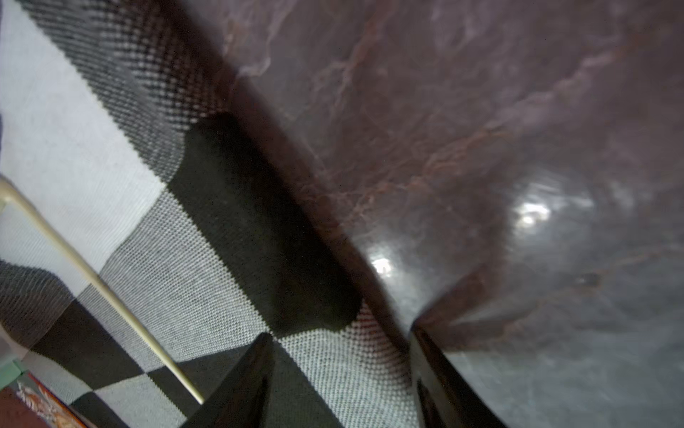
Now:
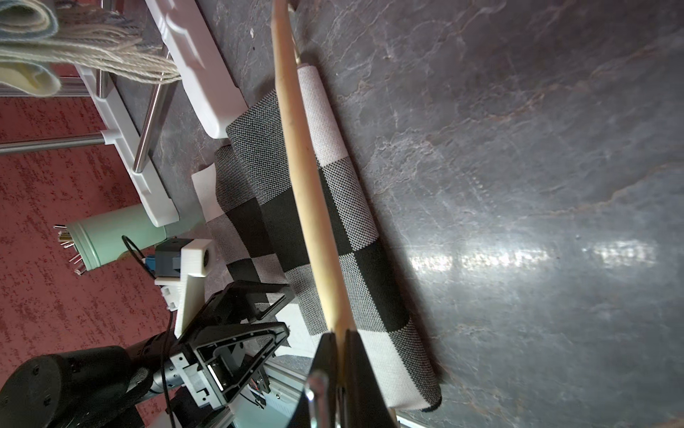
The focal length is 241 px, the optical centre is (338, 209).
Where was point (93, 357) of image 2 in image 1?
moved
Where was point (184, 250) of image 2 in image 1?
moved
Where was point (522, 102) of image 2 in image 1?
[348, 211]
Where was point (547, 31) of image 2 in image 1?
[344, 103]
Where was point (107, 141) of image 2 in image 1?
out of view
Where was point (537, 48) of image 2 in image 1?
[340, 130]
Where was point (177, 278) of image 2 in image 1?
moved
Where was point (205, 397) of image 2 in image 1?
out of view
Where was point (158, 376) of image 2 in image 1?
out of view
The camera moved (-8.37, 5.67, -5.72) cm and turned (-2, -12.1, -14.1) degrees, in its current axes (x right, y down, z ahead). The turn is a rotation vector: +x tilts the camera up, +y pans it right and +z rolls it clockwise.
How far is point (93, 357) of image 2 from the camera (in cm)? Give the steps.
Match in image 1: it moved, so can't triangulate
Depth by eye ≈ 21.1 cm
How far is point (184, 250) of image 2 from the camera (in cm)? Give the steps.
Match in image 1: it moved, so can't triangulate
Depth by eye ≈ 23.6 cm
